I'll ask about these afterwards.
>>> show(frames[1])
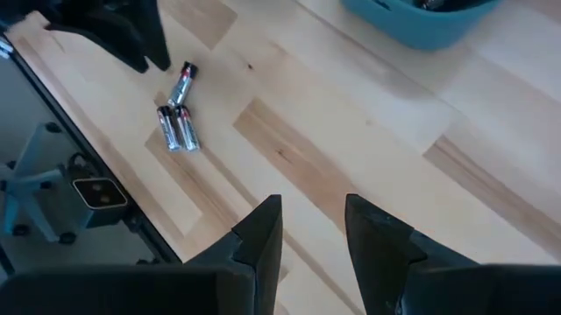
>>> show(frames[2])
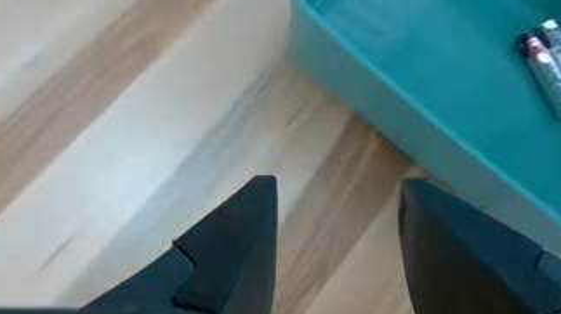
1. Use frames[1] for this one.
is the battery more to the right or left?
Left.
